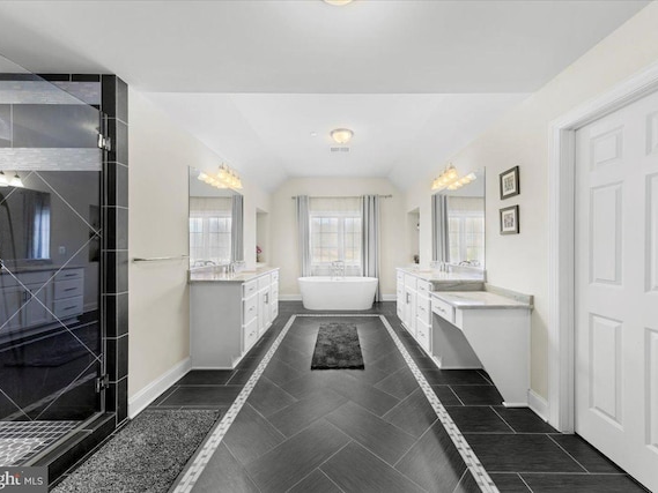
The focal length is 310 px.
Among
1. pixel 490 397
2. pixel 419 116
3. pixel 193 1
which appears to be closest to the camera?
pixel 193 1

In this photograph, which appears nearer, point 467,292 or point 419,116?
point 467,292

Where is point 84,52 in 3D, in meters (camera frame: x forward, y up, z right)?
(1.82, 1.13, -1.41)

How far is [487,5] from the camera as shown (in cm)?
137

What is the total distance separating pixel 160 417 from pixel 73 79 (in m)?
2.35

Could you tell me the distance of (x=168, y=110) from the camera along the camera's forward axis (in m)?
2.65

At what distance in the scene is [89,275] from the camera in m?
2.06

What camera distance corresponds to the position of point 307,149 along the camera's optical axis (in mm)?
4728

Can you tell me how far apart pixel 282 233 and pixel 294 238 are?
0.89 feet

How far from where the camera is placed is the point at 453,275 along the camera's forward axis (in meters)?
3.59

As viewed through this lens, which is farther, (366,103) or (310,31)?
(366,103)

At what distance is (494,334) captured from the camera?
7.36 feet

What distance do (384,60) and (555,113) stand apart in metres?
1.20

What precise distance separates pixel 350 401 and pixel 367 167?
14.4 feet

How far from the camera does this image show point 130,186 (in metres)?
2.19

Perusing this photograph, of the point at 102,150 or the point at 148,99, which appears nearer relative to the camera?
the point at 102,150

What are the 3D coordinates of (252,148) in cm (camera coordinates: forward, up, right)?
(419, 134, -103)

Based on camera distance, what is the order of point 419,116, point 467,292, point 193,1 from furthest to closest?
point 419,116, point 467,292, point 193,1

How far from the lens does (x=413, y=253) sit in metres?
6.46

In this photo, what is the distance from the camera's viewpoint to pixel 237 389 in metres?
2.57

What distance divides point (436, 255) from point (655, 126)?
3114 millimetres

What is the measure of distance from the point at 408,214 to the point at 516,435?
194 inches

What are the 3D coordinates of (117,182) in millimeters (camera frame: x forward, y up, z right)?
(2057, 419, -1392)
